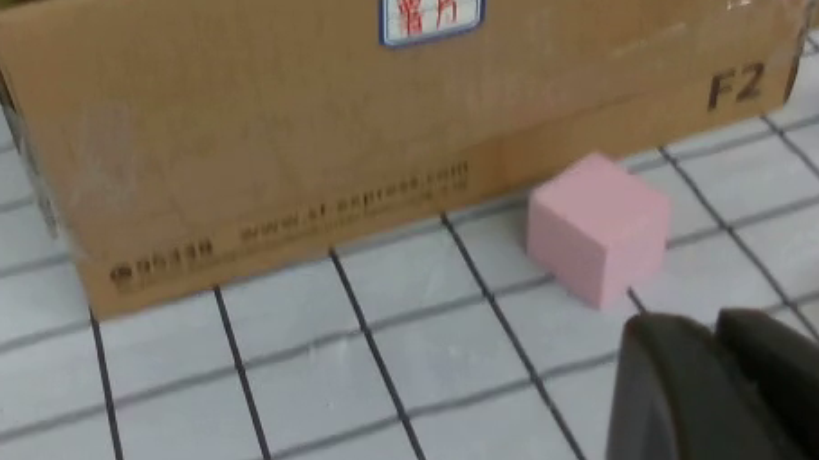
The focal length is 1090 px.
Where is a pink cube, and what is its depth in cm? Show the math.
Pixel: (599, 220)
Edges: (535, 190), (658, 269)
Apparent size = √((658 − 535)² + (269 − 190)²) = 146 px
Real size ≈ 5.5 cm
Depth = focal length × real size / apparent size = 1090 × 5.5 / 146 = 41.1 cm
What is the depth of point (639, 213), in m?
0.383
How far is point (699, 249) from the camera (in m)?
0.411
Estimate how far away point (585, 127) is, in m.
0.426
